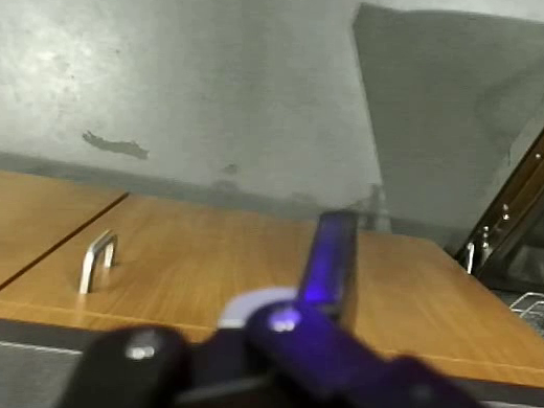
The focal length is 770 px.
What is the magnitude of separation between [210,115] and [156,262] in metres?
0.55

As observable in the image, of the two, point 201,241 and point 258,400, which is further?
point 201,241

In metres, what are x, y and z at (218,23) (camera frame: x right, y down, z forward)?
(-0.085, -0.295, 1.277)

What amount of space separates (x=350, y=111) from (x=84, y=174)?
1.432ft

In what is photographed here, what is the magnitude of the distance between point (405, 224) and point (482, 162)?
6.80 inches

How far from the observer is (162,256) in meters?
0.81

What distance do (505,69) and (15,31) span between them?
793mm

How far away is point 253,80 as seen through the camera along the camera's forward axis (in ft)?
4.22

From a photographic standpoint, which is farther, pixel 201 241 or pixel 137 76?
pixel 137 76

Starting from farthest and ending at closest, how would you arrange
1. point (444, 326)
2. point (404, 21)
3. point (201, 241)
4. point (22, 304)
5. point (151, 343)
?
point (404, 21) → point (201, 241) → point (444, 326) → point (22, 304) → point (151, 343)

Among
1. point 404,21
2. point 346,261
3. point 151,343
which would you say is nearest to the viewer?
point 151,343

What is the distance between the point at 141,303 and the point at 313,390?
1.794ft

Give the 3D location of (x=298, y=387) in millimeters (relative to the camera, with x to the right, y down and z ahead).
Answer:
(4, 24, 104)

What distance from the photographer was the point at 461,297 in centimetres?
81.4

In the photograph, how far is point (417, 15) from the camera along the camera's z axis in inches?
49.95

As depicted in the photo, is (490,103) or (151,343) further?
(490,103)

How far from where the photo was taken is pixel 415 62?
50.32 inches

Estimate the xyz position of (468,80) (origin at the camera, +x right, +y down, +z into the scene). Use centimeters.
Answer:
(33.5, -21.4, 127.8)

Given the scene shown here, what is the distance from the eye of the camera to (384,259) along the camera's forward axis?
3.208ft

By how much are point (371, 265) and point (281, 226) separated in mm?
211

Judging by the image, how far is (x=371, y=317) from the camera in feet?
2.29

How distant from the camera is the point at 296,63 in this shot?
1282 mm

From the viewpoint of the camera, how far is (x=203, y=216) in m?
1.09
